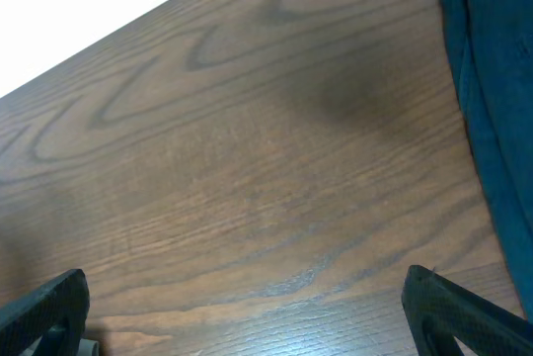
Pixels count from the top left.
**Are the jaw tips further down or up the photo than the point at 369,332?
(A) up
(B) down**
A

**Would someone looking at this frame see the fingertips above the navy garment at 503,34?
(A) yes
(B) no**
B

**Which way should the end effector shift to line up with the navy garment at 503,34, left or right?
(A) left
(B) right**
B

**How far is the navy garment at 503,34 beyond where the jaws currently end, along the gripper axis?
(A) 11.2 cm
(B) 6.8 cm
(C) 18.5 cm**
C

